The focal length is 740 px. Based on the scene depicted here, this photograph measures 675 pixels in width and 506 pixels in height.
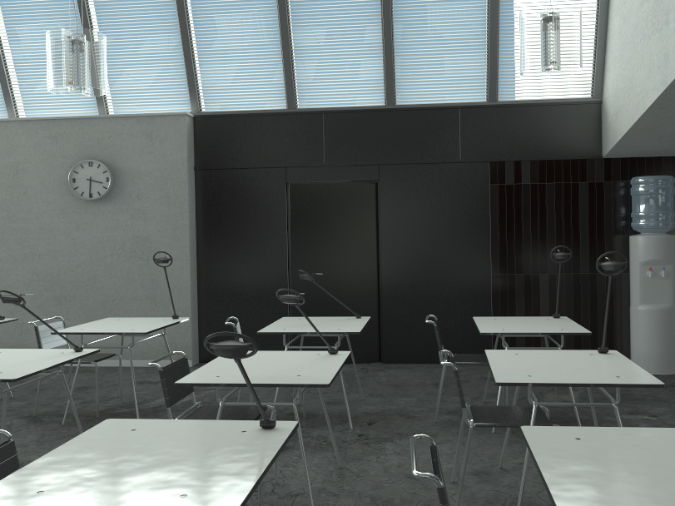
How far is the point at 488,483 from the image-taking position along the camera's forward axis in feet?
12.6

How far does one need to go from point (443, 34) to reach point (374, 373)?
10.8 ft

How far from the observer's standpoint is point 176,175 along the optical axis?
7.34m

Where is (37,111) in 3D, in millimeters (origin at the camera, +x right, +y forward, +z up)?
(-3121, 7700, 1471)

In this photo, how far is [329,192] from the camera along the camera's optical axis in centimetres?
726

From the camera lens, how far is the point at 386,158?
23.8 ft

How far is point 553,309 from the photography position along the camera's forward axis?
7.11 metres

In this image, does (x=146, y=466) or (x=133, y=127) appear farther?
(x=133, y=127)

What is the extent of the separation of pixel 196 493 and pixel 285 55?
5891 mm

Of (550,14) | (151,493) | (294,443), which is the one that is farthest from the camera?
(294,443)

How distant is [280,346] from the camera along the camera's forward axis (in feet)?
24.6

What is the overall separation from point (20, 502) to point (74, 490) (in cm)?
13

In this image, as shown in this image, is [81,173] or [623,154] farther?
[81,173]

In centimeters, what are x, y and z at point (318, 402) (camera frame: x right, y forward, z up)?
(-15, 575, -116)

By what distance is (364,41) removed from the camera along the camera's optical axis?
7.12 meters

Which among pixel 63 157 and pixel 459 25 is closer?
pixel 459 25

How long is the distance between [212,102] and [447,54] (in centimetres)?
240

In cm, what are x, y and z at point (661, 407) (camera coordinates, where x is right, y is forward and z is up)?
(236, 537, -113)

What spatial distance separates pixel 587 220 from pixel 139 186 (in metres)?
4.40

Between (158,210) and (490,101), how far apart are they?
3446 mm

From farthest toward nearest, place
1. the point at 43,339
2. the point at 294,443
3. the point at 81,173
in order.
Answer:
the point at 81,173 → the point at 43,339 → the point at 294,443

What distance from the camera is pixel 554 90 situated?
7081mm

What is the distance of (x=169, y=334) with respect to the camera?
7.41m
